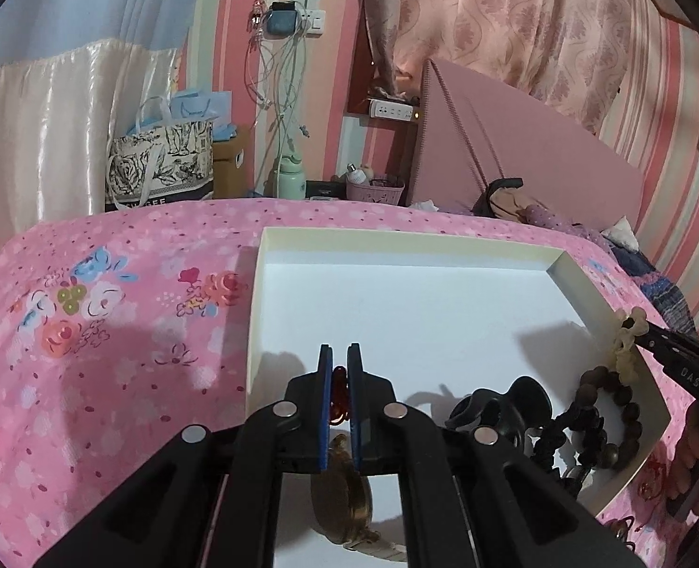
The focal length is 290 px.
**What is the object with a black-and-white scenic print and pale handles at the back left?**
It is a tote bag.

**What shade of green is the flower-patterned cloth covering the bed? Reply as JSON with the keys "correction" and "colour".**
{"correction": "The flower-patterned cloth is not green", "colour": "pink"}

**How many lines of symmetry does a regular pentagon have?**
A regular pentagon has five lines of symmetry.

**The point at (199, 90) and the spot at (339, 397): distance, in inches? Round it. Tell me briefly.**
About 37 inches, straight-line.

**Depth to the point at (131, 434), please. Use inches. Round it. Tell me briefly.**
4 inches, roughly.

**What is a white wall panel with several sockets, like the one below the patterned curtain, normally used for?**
Plugging in electrical devices

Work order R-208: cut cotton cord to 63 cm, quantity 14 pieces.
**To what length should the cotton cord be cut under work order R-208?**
63 cm

